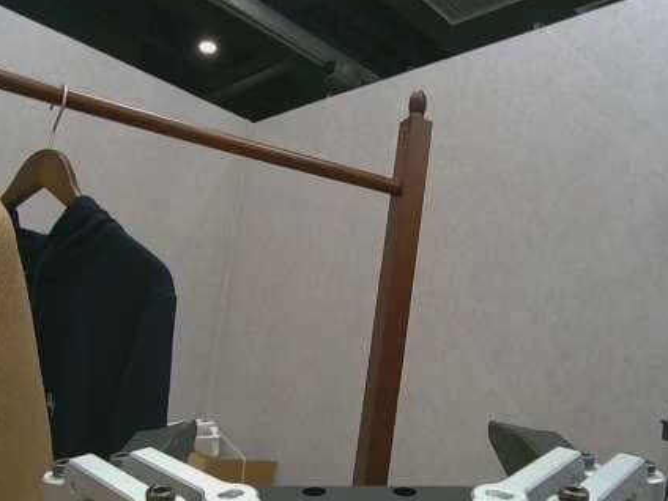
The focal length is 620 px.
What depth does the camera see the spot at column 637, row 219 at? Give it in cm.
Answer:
That's 143.9 centimeters.
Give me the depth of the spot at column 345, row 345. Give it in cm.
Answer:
It's roughly 155.1 centimeters from the lens.
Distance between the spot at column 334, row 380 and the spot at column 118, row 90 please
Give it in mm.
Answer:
Somewhere around 1553 millimeters.
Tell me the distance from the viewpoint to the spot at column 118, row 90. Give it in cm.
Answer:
I'd estimate 242.5 centimeters.
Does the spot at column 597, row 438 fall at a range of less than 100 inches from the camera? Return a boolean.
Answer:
true
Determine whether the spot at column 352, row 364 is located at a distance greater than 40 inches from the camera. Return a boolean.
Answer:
true
